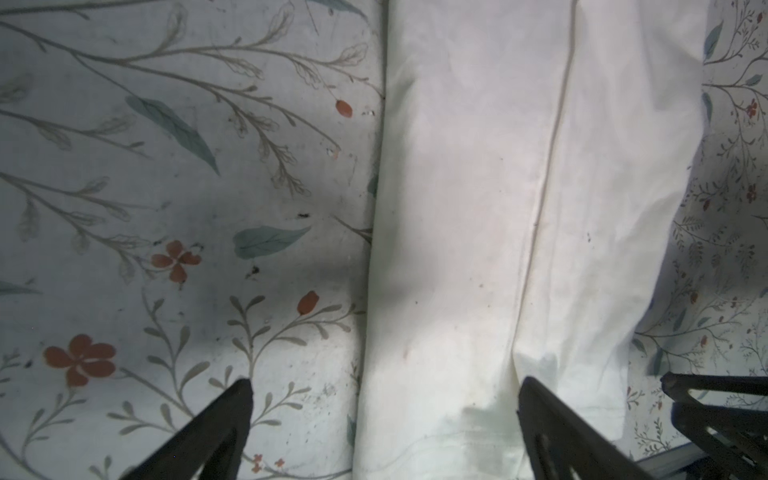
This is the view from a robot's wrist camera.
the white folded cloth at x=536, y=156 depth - 158 millimeters
